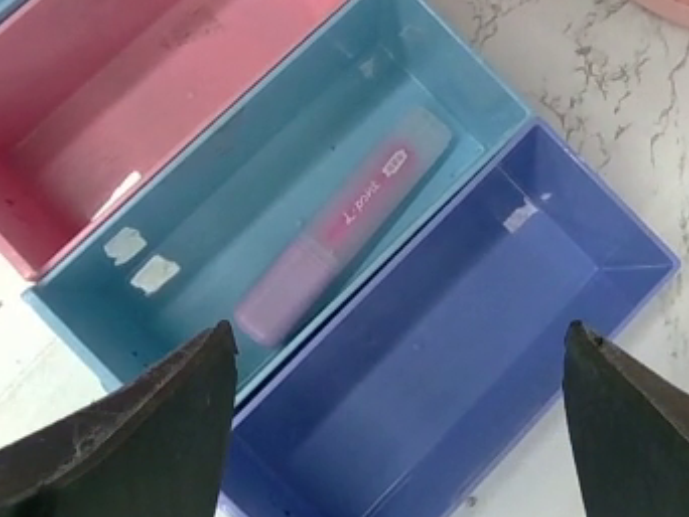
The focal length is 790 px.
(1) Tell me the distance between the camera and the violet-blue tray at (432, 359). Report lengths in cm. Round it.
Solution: Roughly 33 centimeters from the viewpoint.
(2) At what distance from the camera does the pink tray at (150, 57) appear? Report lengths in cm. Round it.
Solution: The depth is 34 centimeters.
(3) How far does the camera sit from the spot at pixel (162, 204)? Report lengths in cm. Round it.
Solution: Estimated at 29 centimeters.
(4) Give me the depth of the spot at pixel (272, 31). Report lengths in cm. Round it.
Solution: I'd estimate 34 centimeters.
